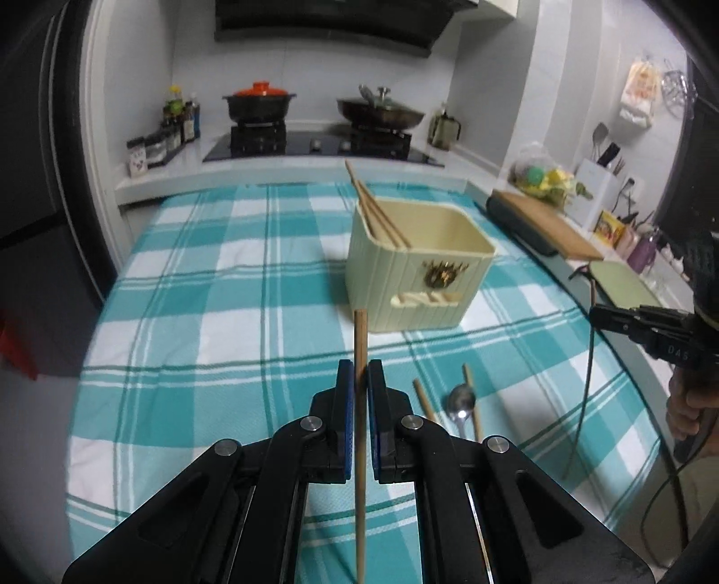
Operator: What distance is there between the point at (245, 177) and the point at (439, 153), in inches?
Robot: 32 inches
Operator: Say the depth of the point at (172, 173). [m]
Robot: 0.54 metres
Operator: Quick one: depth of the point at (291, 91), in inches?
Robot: 35 inches
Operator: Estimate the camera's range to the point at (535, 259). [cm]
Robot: 57 centimetres
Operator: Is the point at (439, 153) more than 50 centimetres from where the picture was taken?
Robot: yes
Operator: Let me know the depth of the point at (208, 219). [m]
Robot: 0.49 metres
